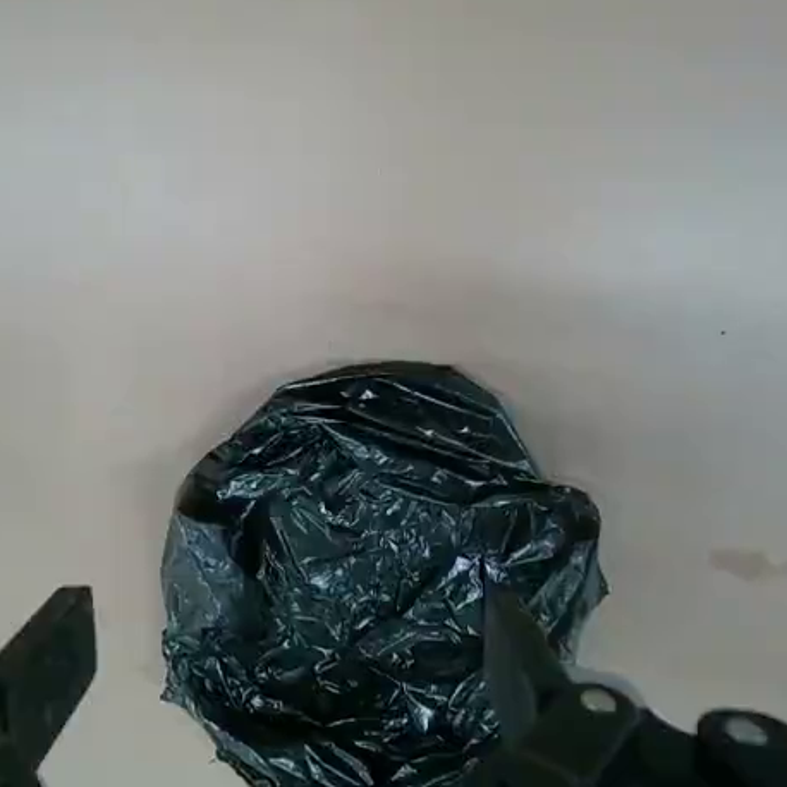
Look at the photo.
**Question:** how far away is the bag @ <378, 547> from the camera in this shot
[A] 53 centimeters
[B] 34 centimeters
**Answer:** [A] 53 centimeters

**Question:** How far should you strafe to line up with the bag @ <378, 547>?
[A] left: 4 centimeters
[B] right: 4 centimeters
**Answer:** [B] right: 4 centimeters

